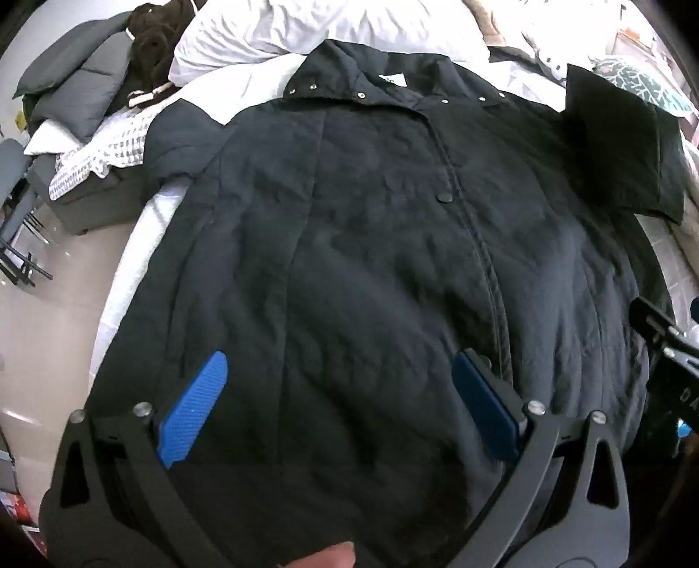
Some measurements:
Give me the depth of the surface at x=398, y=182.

10 in

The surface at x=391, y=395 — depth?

6 in

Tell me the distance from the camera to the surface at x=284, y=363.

7 in

